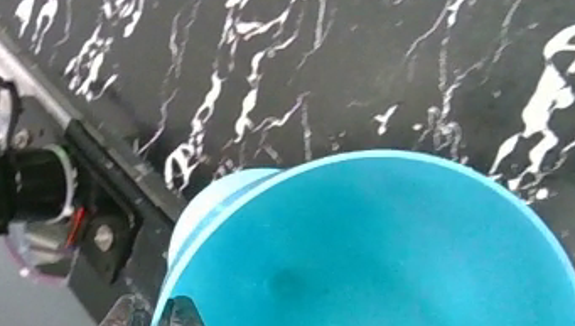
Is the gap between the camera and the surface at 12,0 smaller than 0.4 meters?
no
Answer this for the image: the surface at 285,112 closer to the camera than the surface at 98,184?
yes
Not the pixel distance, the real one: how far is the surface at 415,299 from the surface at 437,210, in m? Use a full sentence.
A string stretched from the surface at 415,299 to the surface at 437,210 would measure 0.027 meters.
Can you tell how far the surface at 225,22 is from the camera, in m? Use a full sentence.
In this image, the depth of the surface at 225,22 is roughly 0.483 meters.
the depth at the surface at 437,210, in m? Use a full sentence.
Relative to the camera, the surface at 437,210 sits at a depth of 0.160 meters.
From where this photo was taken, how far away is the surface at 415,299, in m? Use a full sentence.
Relative to the camera, the surface at 415,299 sits at a depth of 0.176 meters.
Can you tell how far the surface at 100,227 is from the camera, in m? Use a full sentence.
Along the camera's viewing axis, the surface at 100,227 is 0.578 meters out.
